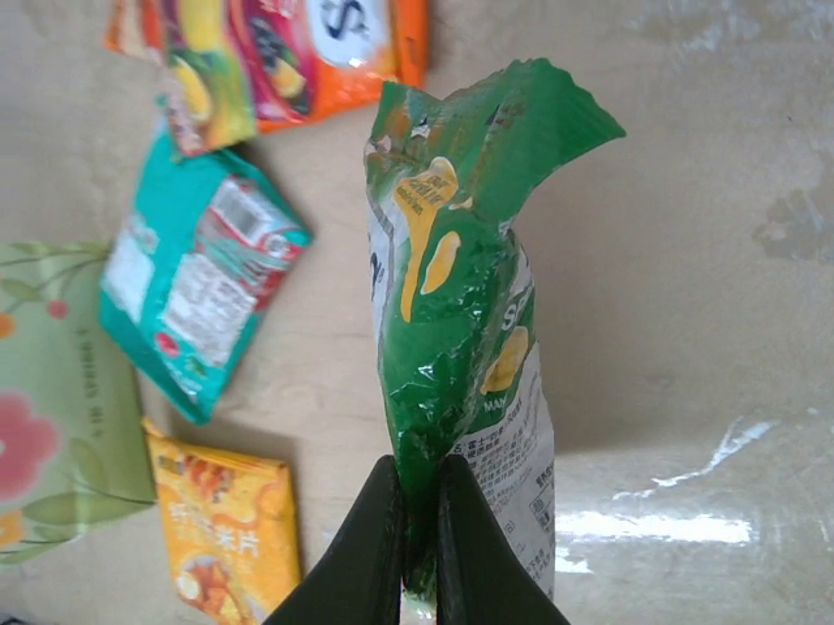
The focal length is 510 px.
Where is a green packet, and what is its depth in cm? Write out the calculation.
Location: (73, 456)
Edge pixels: (77, 244), (77, 535)
Size in pixels = 535 − 244 = 291 px
Physical size ≈ 20.1 cm
Depth = focal length × physical size / size in pixels = 510 × 20.1 / 291 = 35.2 cm
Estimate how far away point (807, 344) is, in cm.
16.3
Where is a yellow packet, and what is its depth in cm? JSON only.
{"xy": [227, 504], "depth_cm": 31.1}
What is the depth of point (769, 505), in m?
0.17
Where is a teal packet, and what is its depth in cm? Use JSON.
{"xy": [210, 241], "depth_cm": 27.7}
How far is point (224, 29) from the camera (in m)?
0.24
